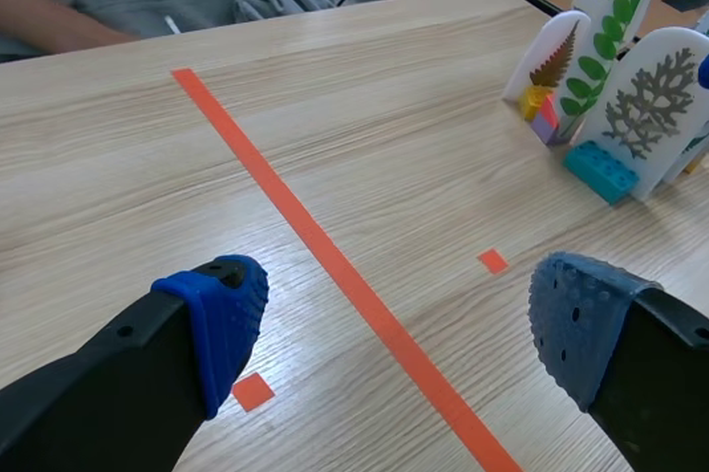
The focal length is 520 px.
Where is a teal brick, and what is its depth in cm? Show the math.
Pixel: (602, 171)
Opposite edges: (571, 148), (629, 194)
Apparent size = √((629 - 571)² + (194 - 148)²) = 74 px
True size ≈ 7.1 cm
Distance from the camera = focal length × true size / apparent size = 520 × 7.1 / 74 = 49.9 cm
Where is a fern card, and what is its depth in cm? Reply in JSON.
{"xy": [552, 61], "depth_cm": 52.6}
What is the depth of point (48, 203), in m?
0.38
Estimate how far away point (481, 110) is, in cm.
56.2
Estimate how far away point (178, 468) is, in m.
0.28
